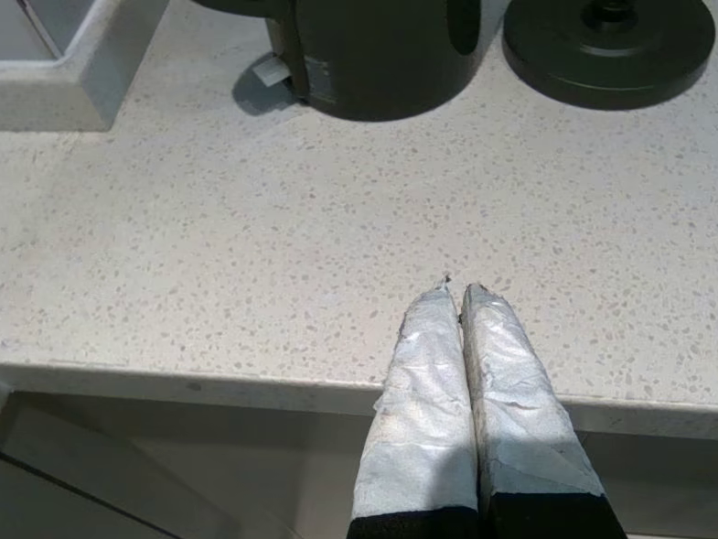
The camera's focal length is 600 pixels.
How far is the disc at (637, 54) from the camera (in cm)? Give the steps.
Physical size ≈ 13.1 cm
Edges: (506, 54), (709, 54)
Apparent size = 709 − 506 = 203 px
Depth = focal length × physical size / apparent size = 600 × 13.1 / 203 = 38.7 cm
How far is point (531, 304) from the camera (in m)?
0.32
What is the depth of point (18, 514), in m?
0.39
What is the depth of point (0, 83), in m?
0.38
